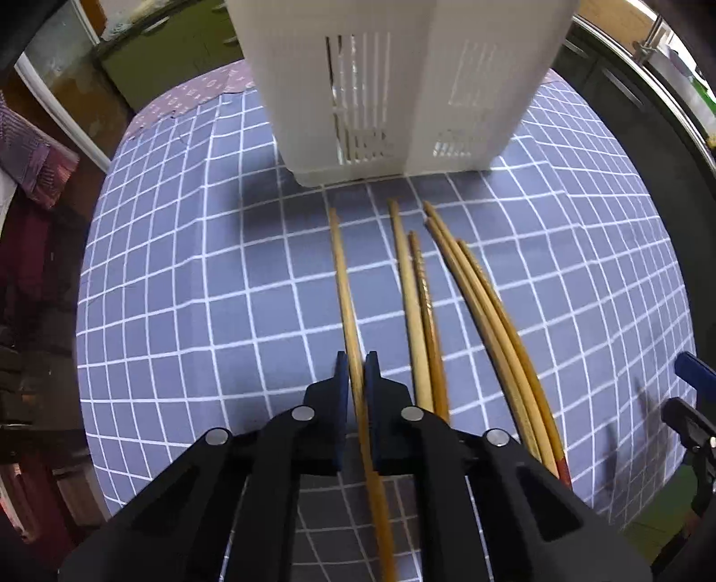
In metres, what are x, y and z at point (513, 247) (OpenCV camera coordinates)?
(0.096, -0.027, 0.145)

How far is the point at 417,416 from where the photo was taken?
0.08m

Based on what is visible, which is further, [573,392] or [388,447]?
[573,392]

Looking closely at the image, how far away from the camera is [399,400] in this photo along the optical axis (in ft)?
0.29

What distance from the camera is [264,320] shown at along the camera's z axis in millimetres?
139

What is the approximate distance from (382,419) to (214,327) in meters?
0.11

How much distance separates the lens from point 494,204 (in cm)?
15.3

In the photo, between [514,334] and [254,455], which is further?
[514,334]

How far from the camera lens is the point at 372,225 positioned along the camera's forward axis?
15.1 cm

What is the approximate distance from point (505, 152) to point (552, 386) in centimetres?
16.6

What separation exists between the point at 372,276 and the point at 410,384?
58mm

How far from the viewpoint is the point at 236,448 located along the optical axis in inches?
2.65

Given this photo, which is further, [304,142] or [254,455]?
[304,142]

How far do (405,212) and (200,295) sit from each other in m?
0.13

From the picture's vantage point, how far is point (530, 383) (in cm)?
12.2

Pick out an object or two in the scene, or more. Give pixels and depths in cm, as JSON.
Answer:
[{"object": "blue checked tablecloth", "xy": [202, 269], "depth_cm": 14.8}, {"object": "white slotted utensil holder", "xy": [403, 90], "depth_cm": 9.4}]

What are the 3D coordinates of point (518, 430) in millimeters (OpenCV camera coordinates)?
(89, 75, 118)

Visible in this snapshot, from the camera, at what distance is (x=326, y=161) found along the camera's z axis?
0.448 feet
